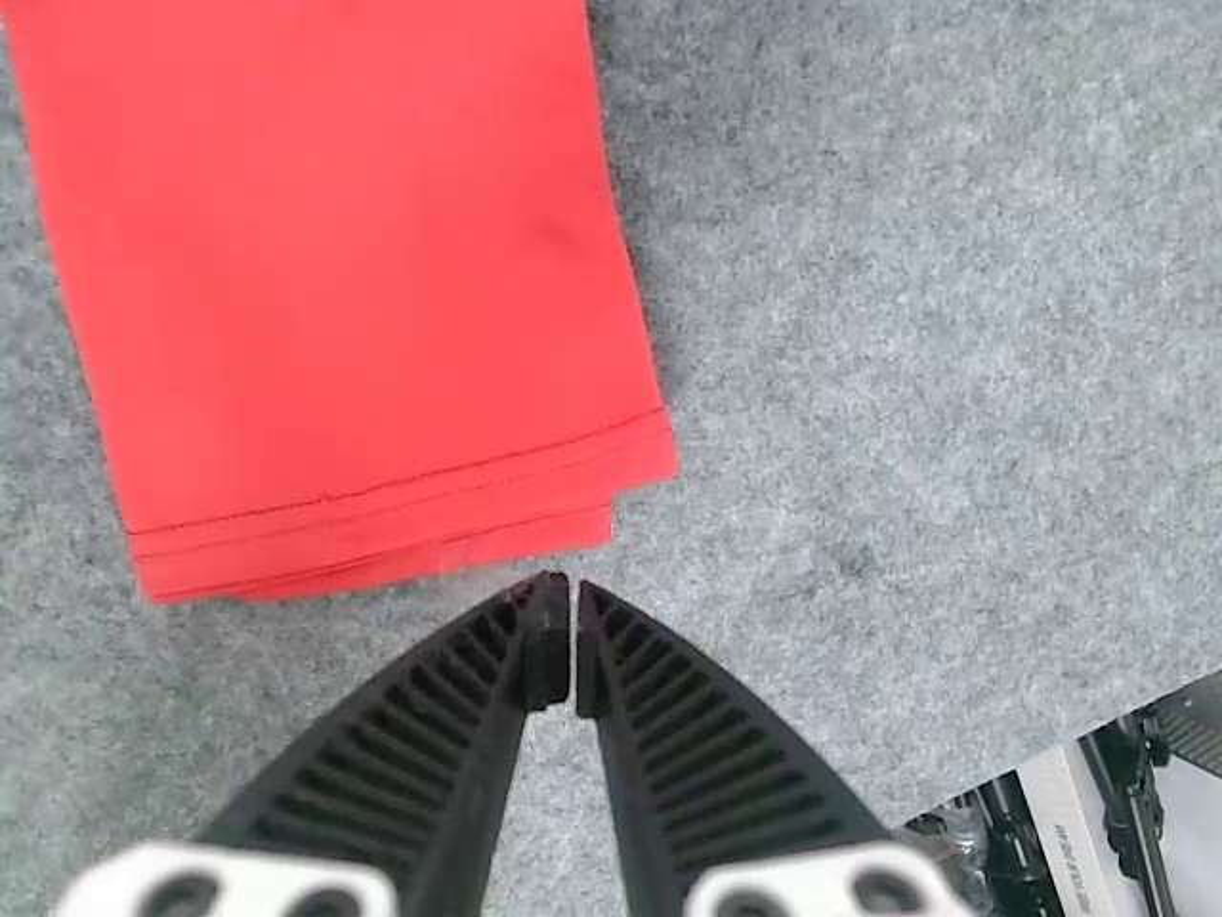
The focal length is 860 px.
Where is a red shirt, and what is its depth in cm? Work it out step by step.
Pixel: (344, 268)
Edges: (69, 319), (616, 208)
Apparent size = √((616 - 69)² + (319 - 208)²) = 558 px
Actual size ≈ 14.6 cm
Distance from the camera = focal length · actual size / apparent size = 860 · 14.6 / 558 = 22.5 cm
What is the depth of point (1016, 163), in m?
0.292
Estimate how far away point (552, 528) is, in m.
0.250
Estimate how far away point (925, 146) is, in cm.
28.5
